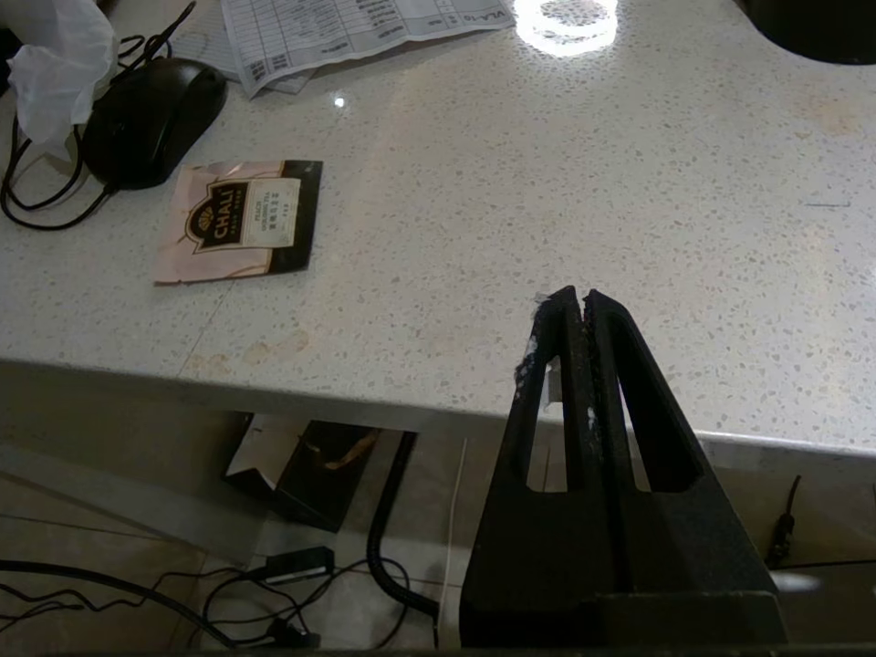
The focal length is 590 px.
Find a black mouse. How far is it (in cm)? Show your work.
Position in the image: (158, 108)
Edges: (100, 179), (194, 61)
Size in pixels = sqrt((194 - 100)**2 + (179 - 61)**2) = 151 px
True size ~ 11.0 cm
Distance from the camera = focal length * true size / size in pixels = 590 * 11.0 / 151 = 43.0 cm
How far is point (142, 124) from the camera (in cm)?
40.4
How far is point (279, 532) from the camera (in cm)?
112.8
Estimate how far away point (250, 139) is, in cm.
42.0
